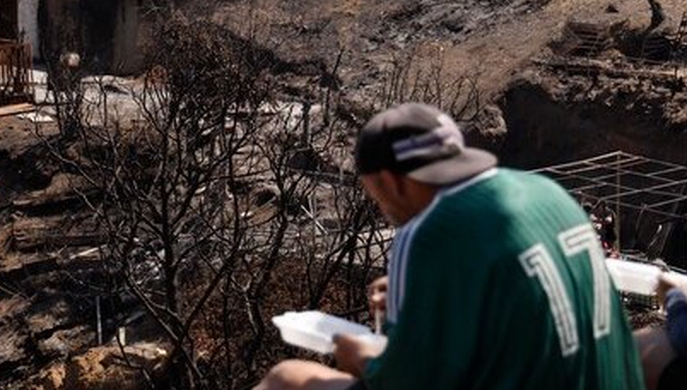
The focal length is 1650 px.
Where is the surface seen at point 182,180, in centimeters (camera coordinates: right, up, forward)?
(-193, 17, 1968)

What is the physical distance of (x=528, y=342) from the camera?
3.93 m

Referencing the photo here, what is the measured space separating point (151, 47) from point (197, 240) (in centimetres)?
1473

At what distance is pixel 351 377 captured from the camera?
4.59 metres

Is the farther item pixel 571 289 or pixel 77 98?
pixel 77 98

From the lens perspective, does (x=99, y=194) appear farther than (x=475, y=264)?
Yes

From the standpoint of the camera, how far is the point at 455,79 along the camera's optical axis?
92.4 feet

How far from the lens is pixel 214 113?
21.6 metres

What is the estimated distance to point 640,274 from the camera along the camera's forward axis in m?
5.64

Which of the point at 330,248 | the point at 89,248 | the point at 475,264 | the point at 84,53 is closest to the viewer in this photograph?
the point at 475,264

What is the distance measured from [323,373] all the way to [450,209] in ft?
2.76

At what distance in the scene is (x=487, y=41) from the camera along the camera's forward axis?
30302mm

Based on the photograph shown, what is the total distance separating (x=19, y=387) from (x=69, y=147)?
5337 millimetres

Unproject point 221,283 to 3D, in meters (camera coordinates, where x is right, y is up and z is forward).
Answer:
(-1.38, -0.99, 18.61)

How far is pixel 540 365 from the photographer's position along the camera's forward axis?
3.96m

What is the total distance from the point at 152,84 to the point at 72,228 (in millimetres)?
4057

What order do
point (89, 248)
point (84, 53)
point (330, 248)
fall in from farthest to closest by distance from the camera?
point (84, 53) > point (89, 248) > point (330, 248)

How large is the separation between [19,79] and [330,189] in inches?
354

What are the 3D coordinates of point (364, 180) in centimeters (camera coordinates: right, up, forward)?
(5, 4, 428)

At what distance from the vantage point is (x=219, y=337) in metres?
18.4

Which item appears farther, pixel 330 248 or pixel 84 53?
pixel 84 53

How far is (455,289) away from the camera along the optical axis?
3.93m

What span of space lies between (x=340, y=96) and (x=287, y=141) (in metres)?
7.40
